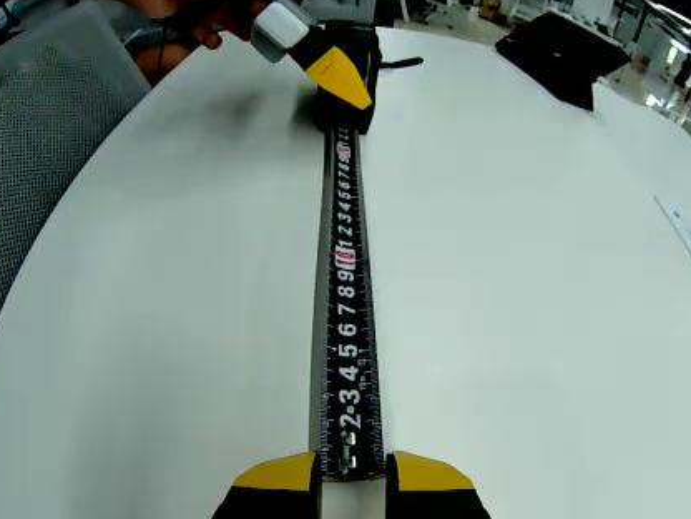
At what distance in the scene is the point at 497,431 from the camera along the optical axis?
132mm

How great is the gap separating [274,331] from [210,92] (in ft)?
0.96

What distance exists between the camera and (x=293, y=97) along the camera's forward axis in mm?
314

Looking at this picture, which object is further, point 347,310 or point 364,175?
point 364,175

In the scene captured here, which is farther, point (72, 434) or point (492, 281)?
point (492, 281)

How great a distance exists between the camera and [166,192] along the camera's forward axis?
21.7cm

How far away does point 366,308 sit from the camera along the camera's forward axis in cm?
15.7

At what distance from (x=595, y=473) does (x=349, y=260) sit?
16.9cm

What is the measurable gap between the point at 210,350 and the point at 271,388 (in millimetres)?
35

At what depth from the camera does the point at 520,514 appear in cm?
10.7

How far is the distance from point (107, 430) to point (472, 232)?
22.8cm

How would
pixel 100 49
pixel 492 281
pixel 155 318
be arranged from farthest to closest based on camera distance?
pixel 100 49 > pixel 492 281 > pixel 155 318

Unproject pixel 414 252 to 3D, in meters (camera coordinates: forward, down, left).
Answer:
(0.195, -0.004, -0.039)

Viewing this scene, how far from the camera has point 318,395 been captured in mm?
139

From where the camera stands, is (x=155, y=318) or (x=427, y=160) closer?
(x=155, y=318)

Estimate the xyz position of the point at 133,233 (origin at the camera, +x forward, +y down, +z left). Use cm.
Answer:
(19.2, -1.8, 13.3)

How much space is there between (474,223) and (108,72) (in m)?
0.42

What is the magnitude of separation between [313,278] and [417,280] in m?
0.06

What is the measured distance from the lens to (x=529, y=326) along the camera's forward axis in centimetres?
16.8

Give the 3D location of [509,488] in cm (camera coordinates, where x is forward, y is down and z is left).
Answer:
(11.5, 9.7, -7.0)

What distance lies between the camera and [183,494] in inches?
4.22

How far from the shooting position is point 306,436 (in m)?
0.13

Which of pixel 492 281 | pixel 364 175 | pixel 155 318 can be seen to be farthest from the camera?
pixel 364 175
